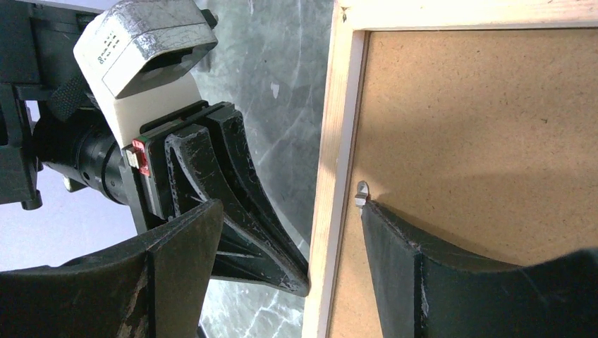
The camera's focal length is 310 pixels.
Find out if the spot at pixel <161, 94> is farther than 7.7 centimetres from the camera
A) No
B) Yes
B) Yes
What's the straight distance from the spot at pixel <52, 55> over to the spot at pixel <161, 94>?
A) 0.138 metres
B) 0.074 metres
B) 0.074 metres
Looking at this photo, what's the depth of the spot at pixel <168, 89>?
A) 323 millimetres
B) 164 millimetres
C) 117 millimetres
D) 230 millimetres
B) 164 millimetres
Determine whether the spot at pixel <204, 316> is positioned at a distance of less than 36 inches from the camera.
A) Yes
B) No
A) Yes
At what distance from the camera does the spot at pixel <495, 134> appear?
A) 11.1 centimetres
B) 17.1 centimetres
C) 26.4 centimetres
A) 11.1 centimetres
